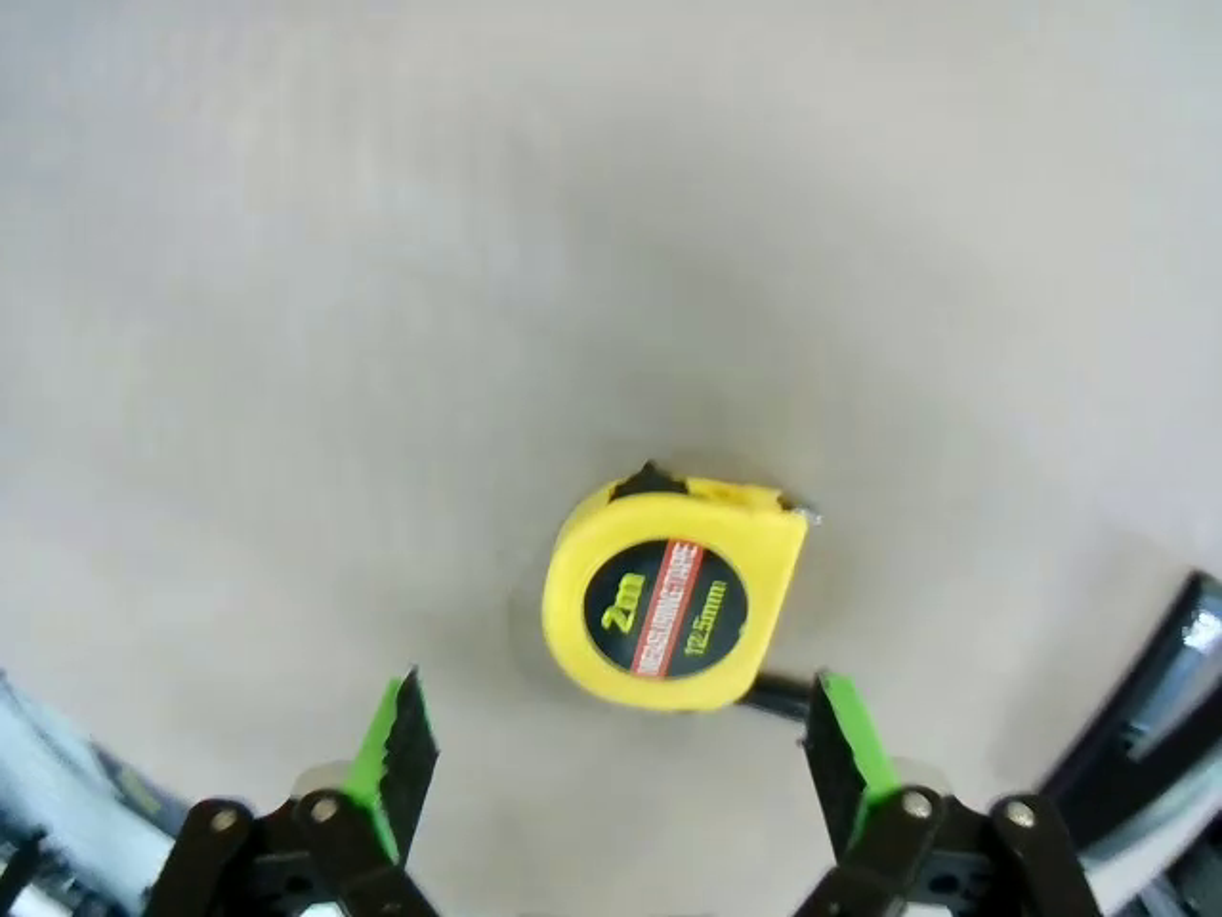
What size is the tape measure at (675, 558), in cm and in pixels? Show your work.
Real span ≈ 5.9 cm
Endpoints: (632, 703), (699, 478)
Span in pixels = √((699 − 632)² + (703 − 478)²) = 235 px
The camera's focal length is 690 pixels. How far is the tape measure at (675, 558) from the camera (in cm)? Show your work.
Distance from the camera = focal length × real span / span in pixels = 690 × 5.9 / 235 = 17.3 cm
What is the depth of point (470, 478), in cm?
17.2
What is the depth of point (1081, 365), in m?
0.16
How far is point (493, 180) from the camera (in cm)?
14.7
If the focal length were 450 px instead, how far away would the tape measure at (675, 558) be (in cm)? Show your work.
Distance from the camera = focal length × real span / span in pixels = 450 × 5.9 / 235 = 11.3 cm
